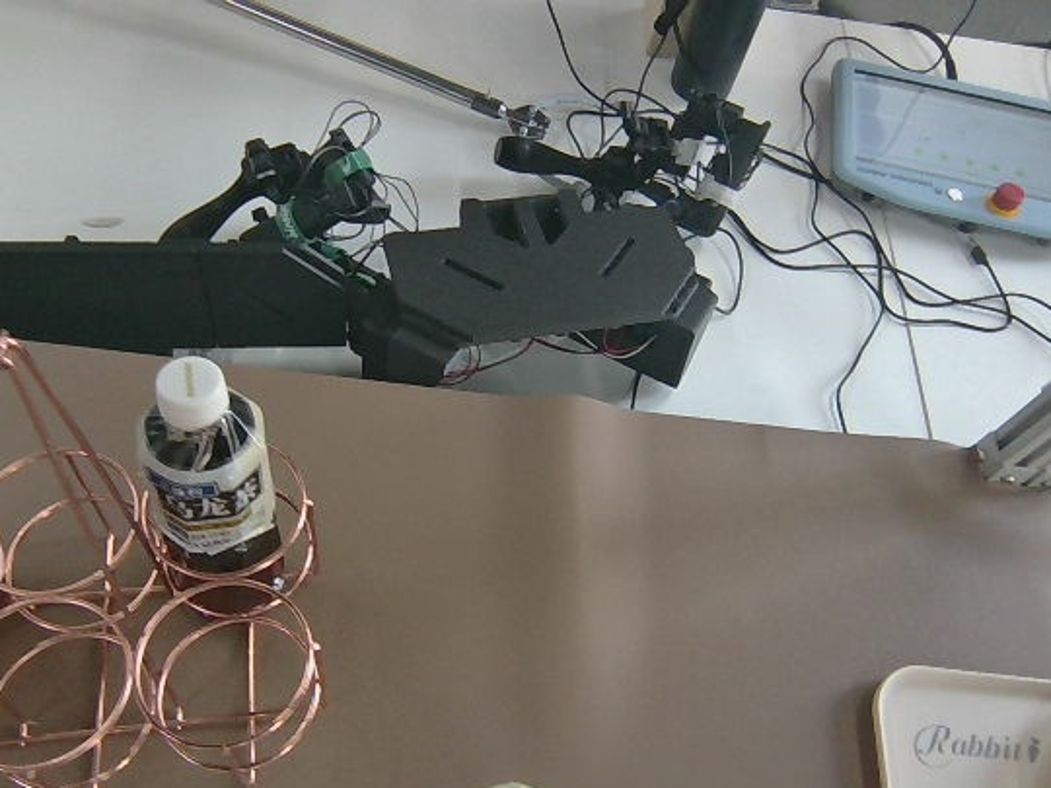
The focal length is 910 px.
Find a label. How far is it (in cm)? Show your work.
Pixel: (215, 510)
Edge pixels: (160, 506), (270, 467)
Size in the image = √((270 − 160)² + (506 − 467)²) = 117 px
Real size ≈ 5.6 cm
Distance from the camera = focal length × real size / size in the image = 910 × 5.6 / 117 = 43.6 cm
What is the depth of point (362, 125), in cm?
95.2
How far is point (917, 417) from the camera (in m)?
0.86
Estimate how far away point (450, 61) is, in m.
1.02
